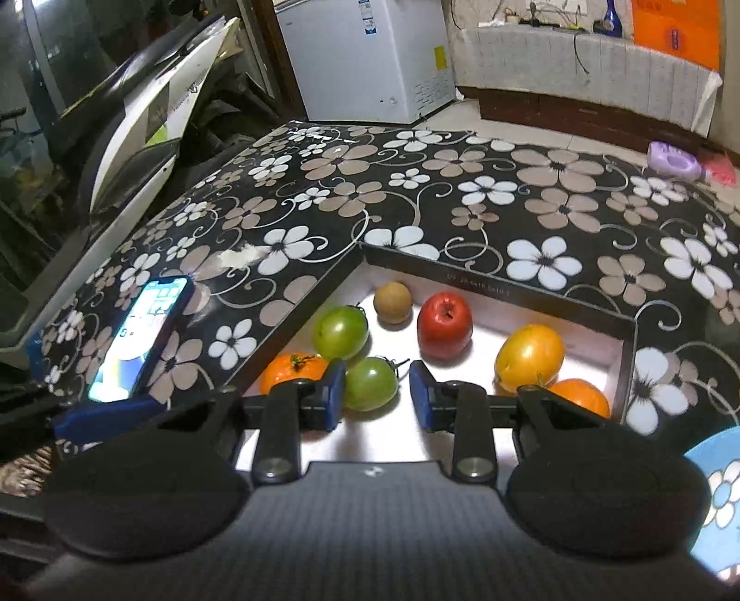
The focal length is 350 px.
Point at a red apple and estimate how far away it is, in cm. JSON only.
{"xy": [445, 323], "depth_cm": 17.5}
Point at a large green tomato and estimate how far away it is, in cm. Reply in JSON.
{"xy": [341, 331], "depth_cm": 19.2}
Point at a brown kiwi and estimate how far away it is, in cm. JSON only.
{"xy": [392, 302], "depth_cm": 20.9}
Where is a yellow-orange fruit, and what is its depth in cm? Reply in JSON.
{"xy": [529, 356], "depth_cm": 15.0}
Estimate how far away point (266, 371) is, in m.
0.174
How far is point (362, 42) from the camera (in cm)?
142.3
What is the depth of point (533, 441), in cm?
6.5
